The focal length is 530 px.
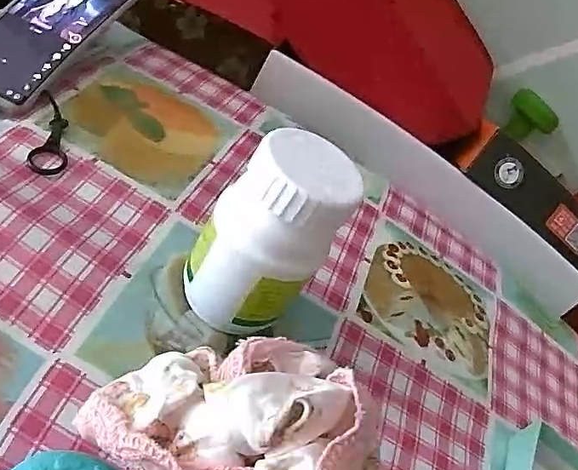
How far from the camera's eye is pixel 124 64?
0.398 meters

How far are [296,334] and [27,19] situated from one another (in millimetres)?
299

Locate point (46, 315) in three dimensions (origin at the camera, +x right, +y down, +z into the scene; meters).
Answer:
(-0.114, 0.033, 0.225)

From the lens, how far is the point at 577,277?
490 millimetres

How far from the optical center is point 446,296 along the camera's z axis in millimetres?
385

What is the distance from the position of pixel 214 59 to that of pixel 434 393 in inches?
18.87

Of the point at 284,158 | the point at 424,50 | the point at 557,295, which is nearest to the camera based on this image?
the point at 284,158

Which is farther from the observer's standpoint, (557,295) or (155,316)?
(557,295)

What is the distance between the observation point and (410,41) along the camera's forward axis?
0.452m

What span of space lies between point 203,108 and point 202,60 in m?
0.256

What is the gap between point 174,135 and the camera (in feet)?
1.185

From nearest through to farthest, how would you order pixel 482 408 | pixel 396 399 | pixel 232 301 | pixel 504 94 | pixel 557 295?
pixel 232 301
pixel 396 399
pixel 482 408
pixel 557 295
pixel 504 94

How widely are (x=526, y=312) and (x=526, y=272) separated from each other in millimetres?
84

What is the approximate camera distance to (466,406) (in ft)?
1.034

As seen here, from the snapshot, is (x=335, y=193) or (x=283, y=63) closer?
(x=335, y=193)

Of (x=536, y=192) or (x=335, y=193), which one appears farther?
(x=536, y=192)

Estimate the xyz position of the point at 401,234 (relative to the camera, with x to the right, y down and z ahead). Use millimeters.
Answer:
(87, -2, 406)

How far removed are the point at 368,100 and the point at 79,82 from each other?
0.845 feet

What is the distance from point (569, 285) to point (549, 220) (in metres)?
0.075

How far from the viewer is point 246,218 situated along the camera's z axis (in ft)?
0.737

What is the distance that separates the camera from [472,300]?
398 millimetres

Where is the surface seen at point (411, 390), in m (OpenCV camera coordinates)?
(0.076, 0.093, 0.303)

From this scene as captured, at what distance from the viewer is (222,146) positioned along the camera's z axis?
1.232 ft
